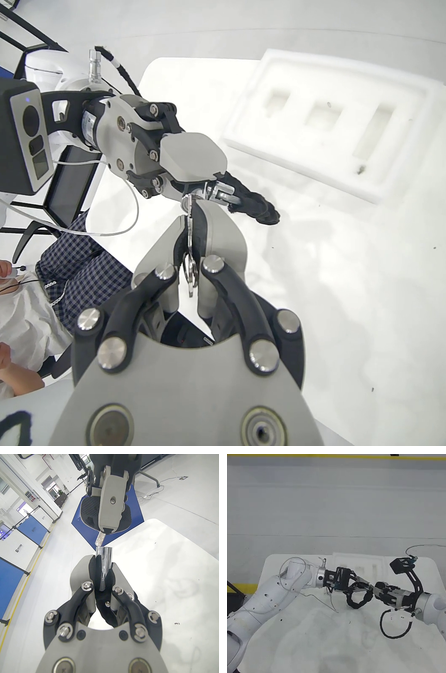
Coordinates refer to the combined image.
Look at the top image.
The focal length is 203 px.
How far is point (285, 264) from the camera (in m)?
0.38
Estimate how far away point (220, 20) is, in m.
1.25
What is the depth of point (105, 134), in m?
0.20
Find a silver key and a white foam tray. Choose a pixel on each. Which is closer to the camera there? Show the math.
Silver key: pixel (189, 237), depth ≈ 11.7 cm
White foam tray: pixel (337, 127), depth ≈ 33.8 cm
Comparison: 11.7 < 33.8
Closer: silver key
